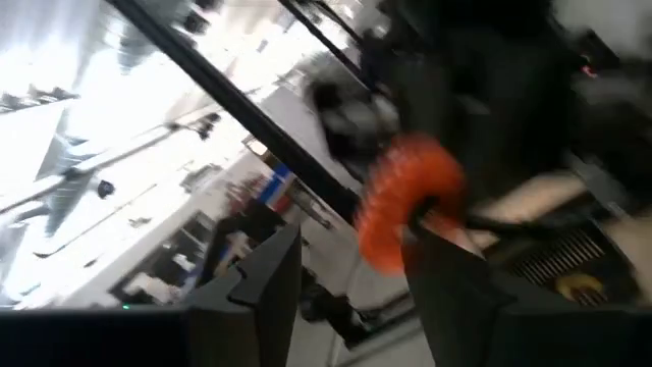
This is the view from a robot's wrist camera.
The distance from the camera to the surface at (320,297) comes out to 29 inches.
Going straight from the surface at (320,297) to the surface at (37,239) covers 164 inches.
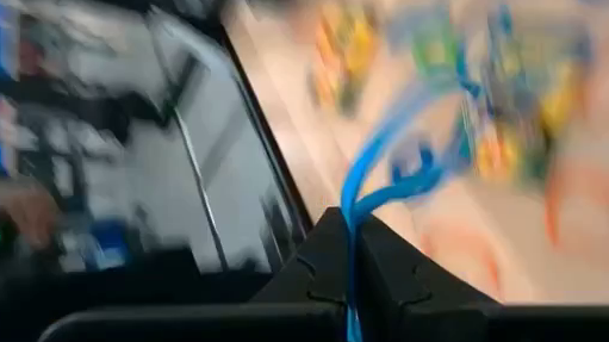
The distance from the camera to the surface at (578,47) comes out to 10 inches.
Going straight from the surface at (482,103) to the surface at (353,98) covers 6 inches.
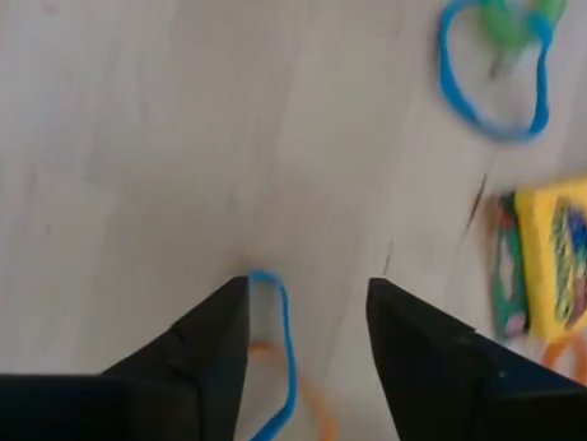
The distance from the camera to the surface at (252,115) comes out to 6 inches.
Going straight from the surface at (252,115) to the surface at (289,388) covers 4 inches.
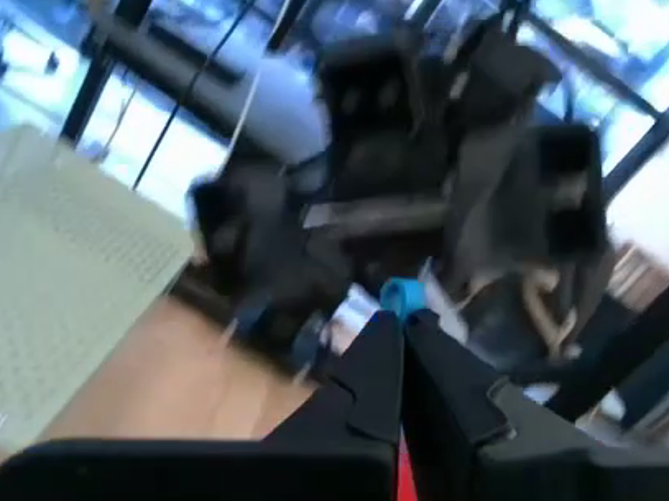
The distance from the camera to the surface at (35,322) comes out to 14 inches.
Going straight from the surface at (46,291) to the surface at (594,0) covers 121 inches.
